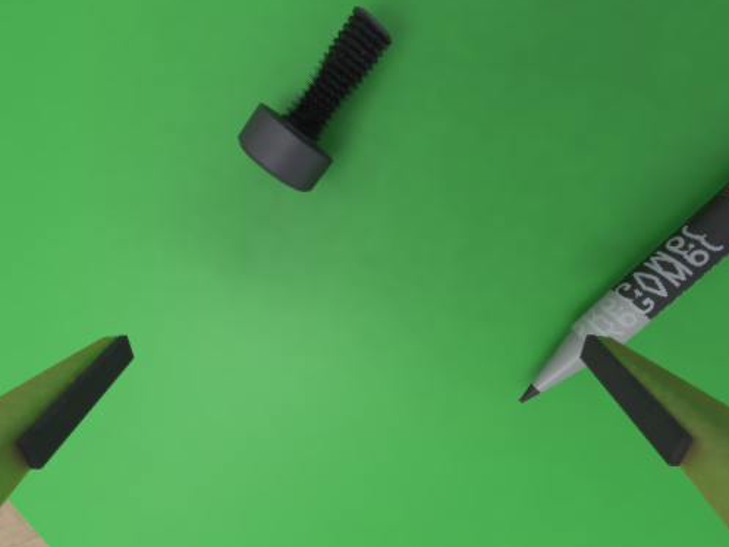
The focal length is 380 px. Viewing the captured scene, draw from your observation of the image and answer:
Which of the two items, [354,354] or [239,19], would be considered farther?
[354,354]

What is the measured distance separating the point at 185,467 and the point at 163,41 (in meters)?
0.145

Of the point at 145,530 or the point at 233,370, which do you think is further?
the point at 145,530

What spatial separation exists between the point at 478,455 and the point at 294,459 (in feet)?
0.222

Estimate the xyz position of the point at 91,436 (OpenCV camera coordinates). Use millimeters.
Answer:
(-104, 62, 146)

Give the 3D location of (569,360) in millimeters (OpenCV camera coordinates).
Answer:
(61, 26, 113)

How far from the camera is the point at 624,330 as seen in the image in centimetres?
10.6

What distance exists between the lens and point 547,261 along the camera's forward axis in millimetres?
115

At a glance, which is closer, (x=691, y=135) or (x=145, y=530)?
(x=691, y=135)

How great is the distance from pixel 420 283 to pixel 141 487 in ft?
0.452

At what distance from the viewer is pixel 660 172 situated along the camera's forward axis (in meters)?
0.106

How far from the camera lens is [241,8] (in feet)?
0.334

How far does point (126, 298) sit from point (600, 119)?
154 millimetres

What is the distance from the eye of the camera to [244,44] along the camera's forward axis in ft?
0.342

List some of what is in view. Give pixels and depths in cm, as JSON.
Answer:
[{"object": "bolt", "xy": [314, 107], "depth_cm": 9.4}, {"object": "marker", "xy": [651, 285], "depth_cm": 10.4}]

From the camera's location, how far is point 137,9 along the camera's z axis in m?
0.104

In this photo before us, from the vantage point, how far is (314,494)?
14.7cm

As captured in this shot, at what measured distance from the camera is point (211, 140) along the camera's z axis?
0.112m
